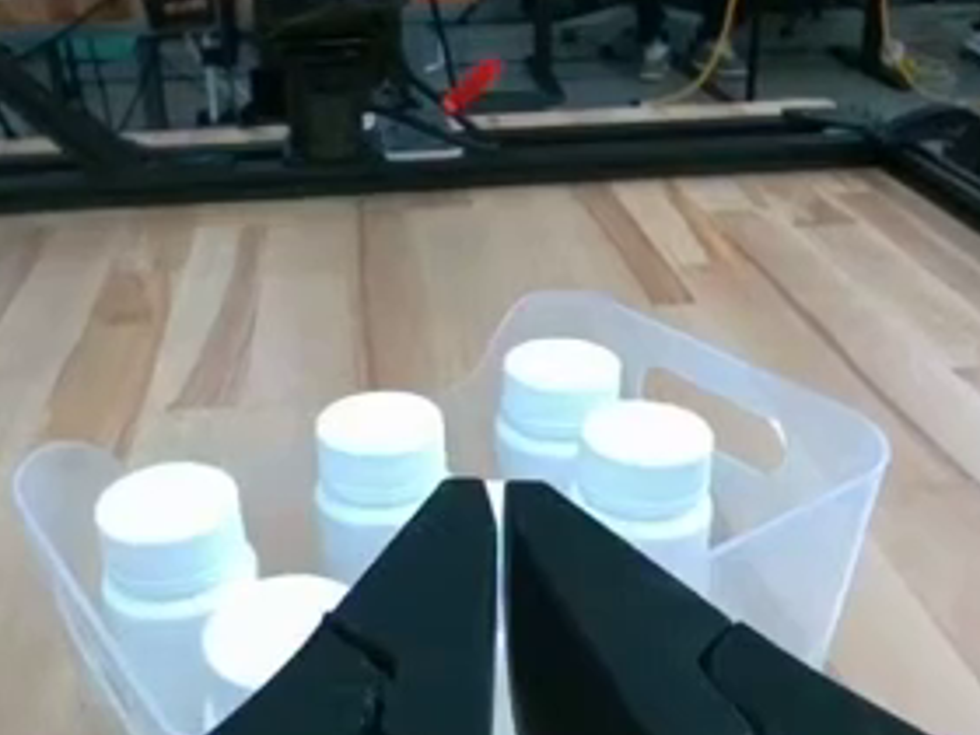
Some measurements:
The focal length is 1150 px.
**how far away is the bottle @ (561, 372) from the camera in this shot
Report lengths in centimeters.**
About 33.4 cm.

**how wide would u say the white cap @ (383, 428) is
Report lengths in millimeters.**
I'd put it at 34 mm.

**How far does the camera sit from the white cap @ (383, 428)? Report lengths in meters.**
Depth: 0.317 m.

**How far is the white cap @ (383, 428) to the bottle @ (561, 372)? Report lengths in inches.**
Around 2.2 in, point to point.

